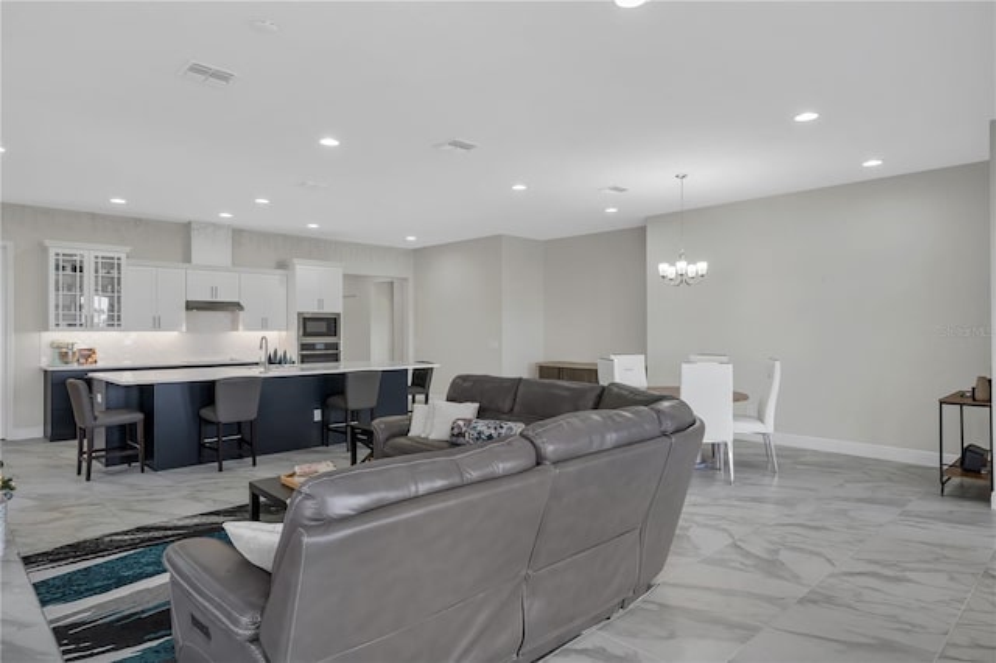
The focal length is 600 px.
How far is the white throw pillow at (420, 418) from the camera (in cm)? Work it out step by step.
Edges: (422, 403), (418, 437)
Real size ≈ 26.7 cm
Size in pixels = √((422 - 418)² + (437 - 403)²) = 34 px
Distance from the camera = focal length × real size / size in pixels = 600 × 26.7 / 34 = 471.2 cm
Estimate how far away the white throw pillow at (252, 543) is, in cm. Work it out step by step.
Edges: (222, 527), (283, 527)
Real size ≈ 17.9 cm
Size in pixels = 283 - 222 = 61 px
Distance from the camera = focal length × real size / size in pixels = 600 × 17.9 / 61 = 176.1 cm
